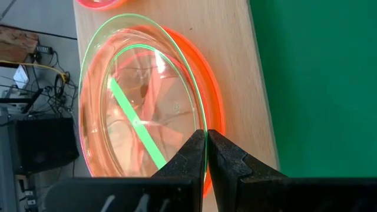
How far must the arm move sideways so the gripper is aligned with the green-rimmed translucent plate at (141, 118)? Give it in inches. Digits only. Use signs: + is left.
1.9
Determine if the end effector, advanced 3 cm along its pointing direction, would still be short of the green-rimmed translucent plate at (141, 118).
Yes
